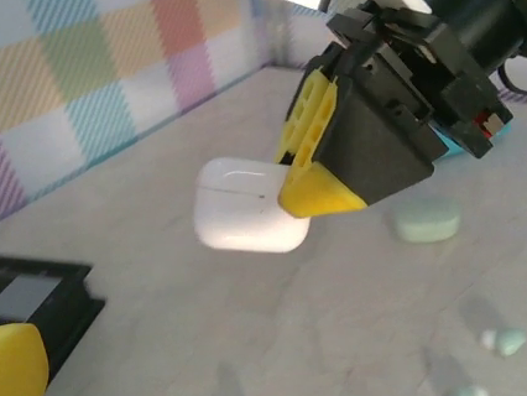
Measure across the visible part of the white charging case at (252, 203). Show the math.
Real size: about 4.4 cm
Endpoints: (249, 250), (255, 161)
Size in the image = sqrt((255 - 249)^2 + (250 - 161)^2) = 89 px
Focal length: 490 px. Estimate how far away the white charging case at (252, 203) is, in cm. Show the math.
Depth = focal length * real size / size in the image = 490 * 4.4 / 89 = 24.2 cm
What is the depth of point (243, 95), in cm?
77.3
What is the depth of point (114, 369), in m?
0.35
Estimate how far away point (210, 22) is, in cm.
79.0
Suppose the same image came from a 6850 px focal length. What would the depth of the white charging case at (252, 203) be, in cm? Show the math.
Depth = focal length * real size / size in the image = 6850 * 4.4 / 89 = 338.7 cm
